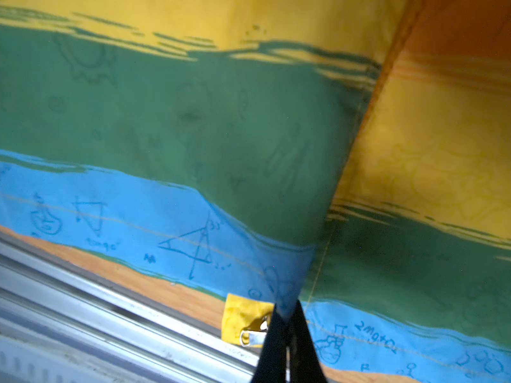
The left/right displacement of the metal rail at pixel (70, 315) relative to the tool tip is 14 cm left.
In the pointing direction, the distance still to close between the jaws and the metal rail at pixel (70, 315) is 3 cm.
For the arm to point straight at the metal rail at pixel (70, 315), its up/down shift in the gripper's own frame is 5 cm down.
